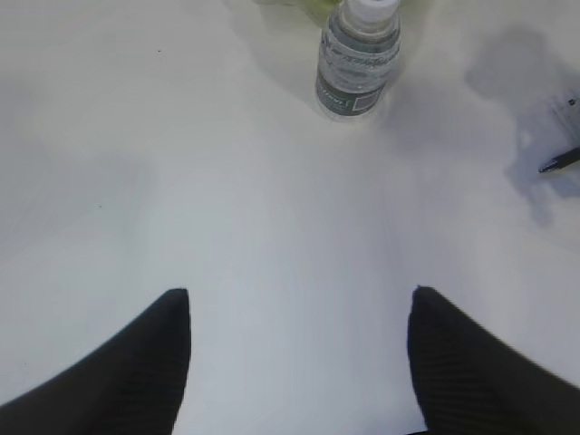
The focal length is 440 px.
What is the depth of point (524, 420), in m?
0.064
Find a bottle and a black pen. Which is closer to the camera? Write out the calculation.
Bottle: at (361, 33), depth: about 29.0 cm
Black pen: at (560, 162), depth: about 41.5 cm
Depths: 29.0 < 41.5
Closer to the camera: bottle
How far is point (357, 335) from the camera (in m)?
0.404
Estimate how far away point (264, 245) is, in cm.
41.7
